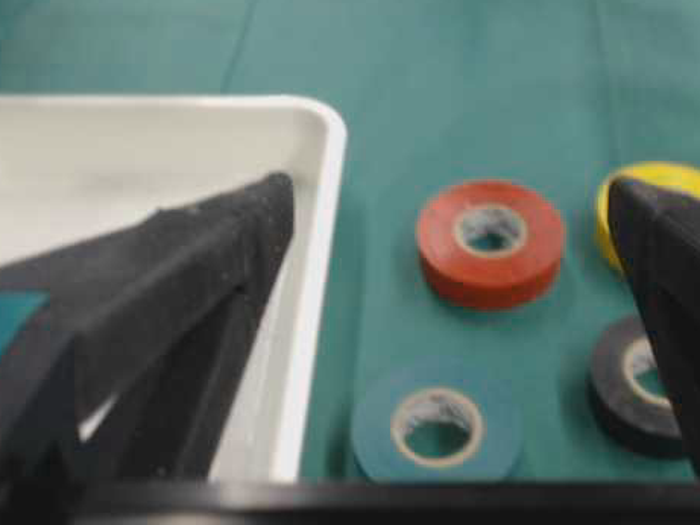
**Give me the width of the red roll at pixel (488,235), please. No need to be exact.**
I'd put it at 3 inches.

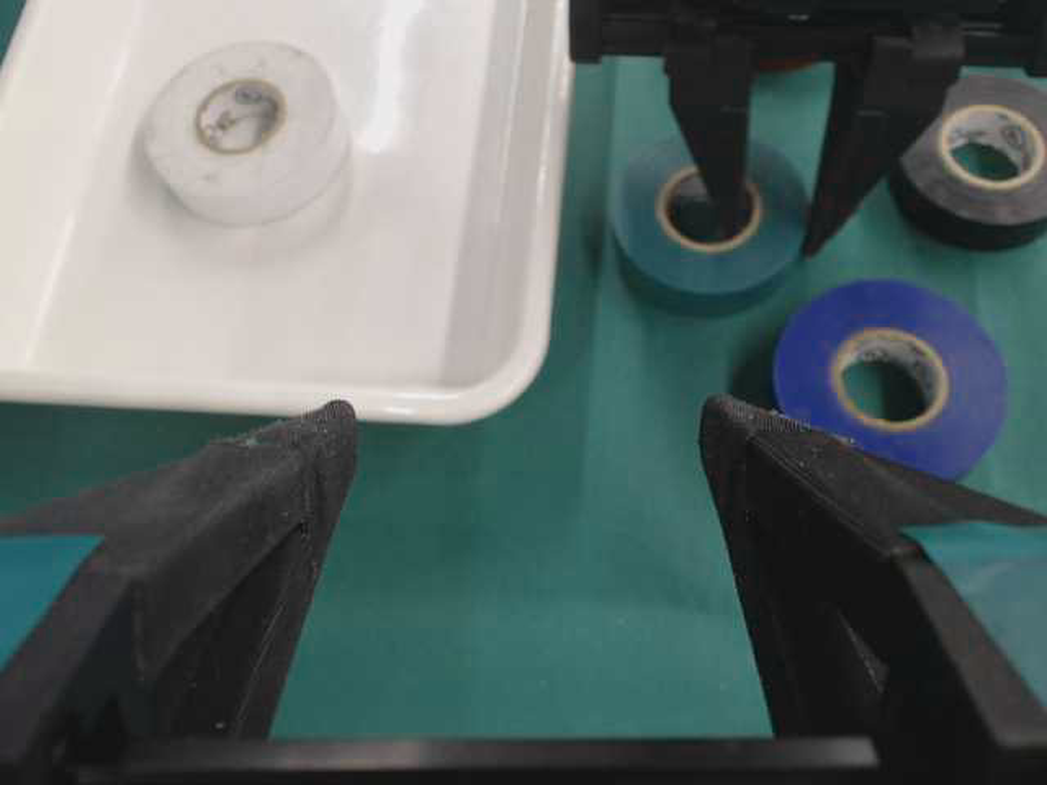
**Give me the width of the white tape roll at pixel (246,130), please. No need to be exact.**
I'd put it at 3 inches.

